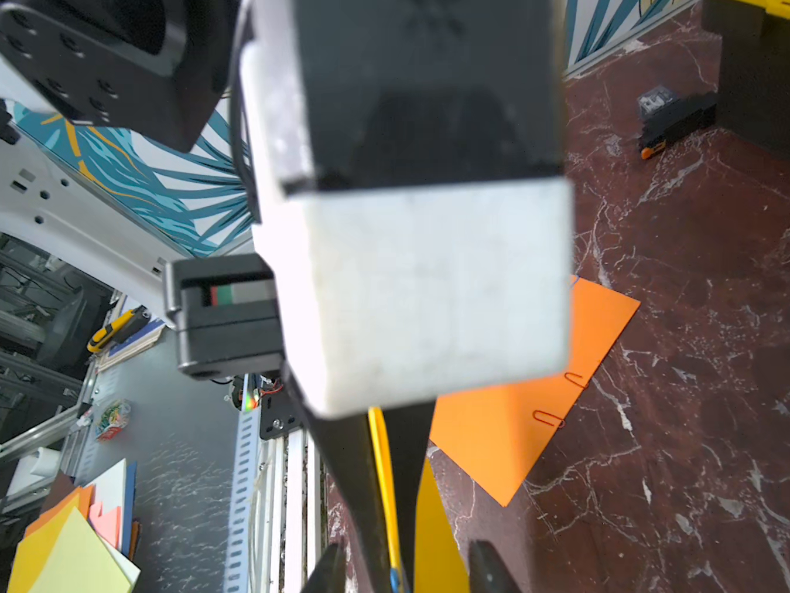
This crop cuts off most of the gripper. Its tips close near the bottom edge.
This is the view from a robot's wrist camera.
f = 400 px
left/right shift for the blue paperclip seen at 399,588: Left: 0.2 centimetres.
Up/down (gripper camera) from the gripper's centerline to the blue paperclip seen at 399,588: Down.
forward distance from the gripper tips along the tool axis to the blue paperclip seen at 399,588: 1.1 centimetres.
